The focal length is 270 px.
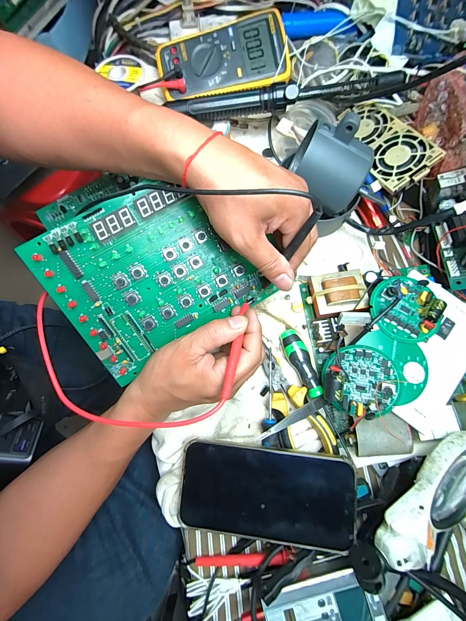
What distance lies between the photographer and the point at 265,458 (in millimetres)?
257

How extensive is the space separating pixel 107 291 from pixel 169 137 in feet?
0.48

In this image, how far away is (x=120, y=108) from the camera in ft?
0.64

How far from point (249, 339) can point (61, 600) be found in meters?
0.33

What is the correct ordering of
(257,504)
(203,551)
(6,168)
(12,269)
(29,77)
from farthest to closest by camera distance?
(12,269)
(6,168)
(203,551)
(257,504)
(29,77)

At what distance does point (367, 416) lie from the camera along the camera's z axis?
0.26m

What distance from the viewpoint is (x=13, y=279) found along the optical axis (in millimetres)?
1098

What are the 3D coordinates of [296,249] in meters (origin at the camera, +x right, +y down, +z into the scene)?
(0.053, -0.052, 0.226)

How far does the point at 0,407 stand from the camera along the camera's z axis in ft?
1.05

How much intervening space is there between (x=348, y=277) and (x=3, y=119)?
1.126 ft

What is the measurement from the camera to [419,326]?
27.5 cm

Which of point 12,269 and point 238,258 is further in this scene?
point 12,269

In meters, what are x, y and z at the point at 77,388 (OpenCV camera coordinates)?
(-0.244, 0.122, 0.420)

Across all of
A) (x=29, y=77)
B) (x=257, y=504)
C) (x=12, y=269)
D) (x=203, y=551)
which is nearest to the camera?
(x=29, y=77)

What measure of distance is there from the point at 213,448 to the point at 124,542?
6.19 inches

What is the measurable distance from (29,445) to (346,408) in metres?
0.34

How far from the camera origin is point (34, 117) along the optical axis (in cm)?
20.7

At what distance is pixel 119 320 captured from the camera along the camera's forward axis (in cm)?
26.8

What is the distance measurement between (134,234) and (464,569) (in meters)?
0.47

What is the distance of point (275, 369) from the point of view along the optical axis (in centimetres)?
30.4

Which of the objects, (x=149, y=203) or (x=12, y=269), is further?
(x=12, y=269)

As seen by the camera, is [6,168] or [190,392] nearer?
[190,392]

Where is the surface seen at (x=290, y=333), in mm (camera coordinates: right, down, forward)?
(67, 26, 309)
